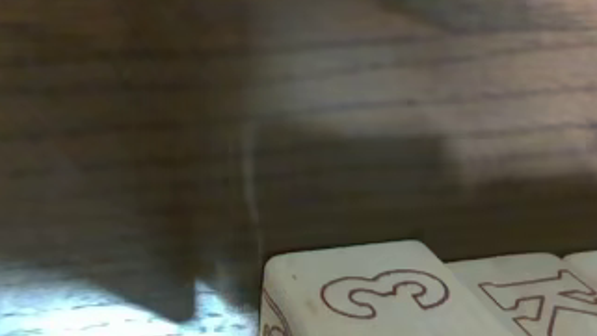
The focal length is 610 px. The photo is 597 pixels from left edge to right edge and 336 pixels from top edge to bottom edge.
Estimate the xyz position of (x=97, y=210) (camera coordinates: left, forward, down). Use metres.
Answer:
(0.030, 0.089, 0.006)

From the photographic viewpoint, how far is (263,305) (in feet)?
0.337

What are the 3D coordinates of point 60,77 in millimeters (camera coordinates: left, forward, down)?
(32, 79, -12)

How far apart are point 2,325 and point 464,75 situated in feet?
0.275

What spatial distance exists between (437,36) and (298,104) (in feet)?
0.079

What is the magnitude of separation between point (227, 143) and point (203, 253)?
0.77 inches

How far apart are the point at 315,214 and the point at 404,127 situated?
0.067 ft

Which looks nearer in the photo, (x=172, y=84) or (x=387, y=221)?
(x=172, y=84)

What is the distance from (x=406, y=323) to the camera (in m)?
0.089

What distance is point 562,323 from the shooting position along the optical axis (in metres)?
0.103

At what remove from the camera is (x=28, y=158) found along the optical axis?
82mm

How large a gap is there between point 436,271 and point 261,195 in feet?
0.103

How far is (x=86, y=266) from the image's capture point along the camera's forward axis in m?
0.092

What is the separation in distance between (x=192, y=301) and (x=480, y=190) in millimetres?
54

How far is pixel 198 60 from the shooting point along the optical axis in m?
0.085

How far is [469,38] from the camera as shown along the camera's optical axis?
0.320 ft

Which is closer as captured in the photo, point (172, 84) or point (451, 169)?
point (172, 84)

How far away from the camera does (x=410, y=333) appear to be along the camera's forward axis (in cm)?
8.7

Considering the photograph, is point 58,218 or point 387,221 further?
point 387,221

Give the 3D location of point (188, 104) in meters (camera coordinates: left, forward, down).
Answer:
(0.016, 0.087, -0.009)

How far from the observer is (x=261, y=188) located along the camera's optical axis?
0.096 meters
